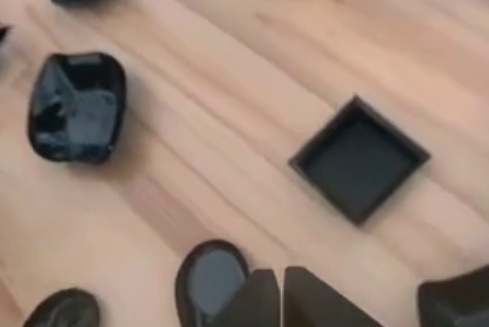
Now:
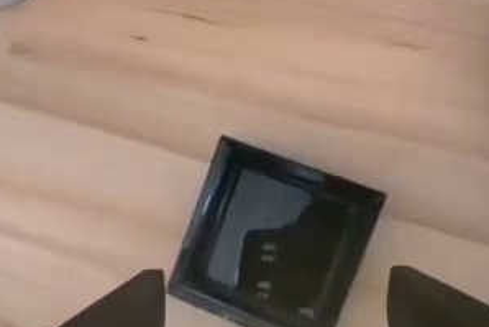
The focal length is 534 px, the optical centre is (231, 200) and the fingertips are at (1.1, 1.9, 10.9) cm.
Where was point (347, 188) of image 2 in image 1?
[409, 146]
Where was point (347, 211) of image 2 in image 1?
[403, 161]
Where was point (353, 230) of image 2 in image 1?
[401, 172]
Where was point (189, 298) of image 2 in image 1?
[294, 176]
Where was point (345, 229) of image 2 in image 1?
[397, 170]
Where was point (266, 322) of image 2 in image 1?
[331, 205]
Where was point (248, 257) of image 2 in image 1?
[337, 168]
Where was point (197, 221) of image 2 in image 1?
[318, 138]
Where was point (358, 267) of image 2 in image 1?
[393, 192]
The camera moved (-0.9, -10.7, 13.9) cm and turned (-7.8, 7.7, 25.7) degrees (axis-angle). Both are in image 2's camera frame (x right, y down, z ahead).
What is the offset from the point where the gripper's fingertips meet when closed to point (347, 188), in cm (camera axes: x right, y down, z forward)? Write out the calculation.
Same point in image 1: (409, 146)
Lens distortion: small
Corrected for the turn = (409, 146) rotated by (7.8, -7.7, -25.7) degrees = (282, 19)
Parallax in y = 19 − 188 = -169 px
Pixels from centre = 19 − 200 = -181 px
Depth = (focal length × move down − pixels from centre × move ahead) ÷ parallax = (534 × (-10.7) − (-181) × 13.9) ÷ (-169) = (-5713.8 − (-2515.9)) ÷ (-169) = -3197.9 ÷ (-169) = 18.9 cm
Right of the camera = (x − centre x) × depth ÷ focal length = (347 − 231) × 18.9 ÷ 534 = 4.1 cm
Down from the camera = (y − centre y) × depth ÷ focal length = (188 − 200) × 18.9 ÷ 534 = -0.4 cm
Offset = (right, down, depth) − fingertips = (4.1, -0.4, 18.9) − (1.1, 1.9, 10.9) = (3.0, -2.3, 8.0) cm
Would the fingertips close on that exact spot? no
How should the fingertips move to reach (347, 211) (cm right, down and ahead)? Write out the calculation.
Same point in image 1: (403, 161)
Lens distortion: small
Corrected for the turn = (403, 161) rotated by (7.8, -7.7, -25.7) degrees = (283, 36)
Parallax in y = 36 − 211 = -175 px
Pixels from centre = 36 − 200 = -164 px
Depth = (focal length × move down − pixels from centre × move ahead) ÷ parallax = (534 × (-10.7) − (-164) × 13.9) ÷ (-175) = (-5713.8 − (-2279.6)) ÷ (-175) = -3434.2 ÷ (-175) = 19.6 cm
Right of the camera = (x − centre x) × depth ÷ focal length = (347 − 231) × 19.6 ÷ 534 = 4.3 cm
Down from the camera = (y − centre y) × depth ÷ focal length = (211 − 200) × 19.6 ÷ 534 = 0.4 cm
Offset = (right, down, depth) − fingertips = (4.3, 0.4, 19.6) − (1.1, 1.9, 10.9) = (3.2, -1.5, 8.7) cm
Would the fingertips close on that exact spot? no
